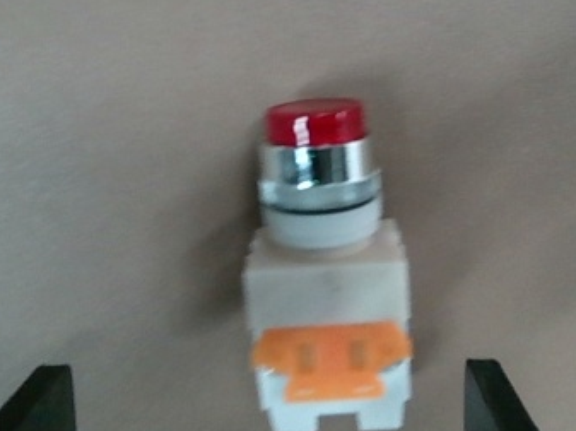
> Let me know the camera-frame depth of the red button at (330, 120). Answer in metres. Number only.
0.148
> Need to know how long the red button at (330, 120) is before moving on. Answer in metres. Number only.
0.022
